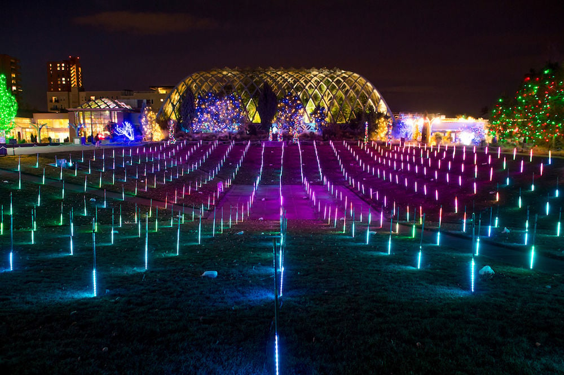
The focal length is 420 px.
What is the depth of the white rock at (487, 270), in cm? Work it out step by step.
Endpoints: (478, 272), (494, 271)
Actual span ~ 35.3 cm
Apparent span = sqrt((494 - 478)**2 + (272 - 271)**2) = 16 px
Distance = focal length * actual span / apparent span = 420 * 35.3 / 16 = 926.6 cm
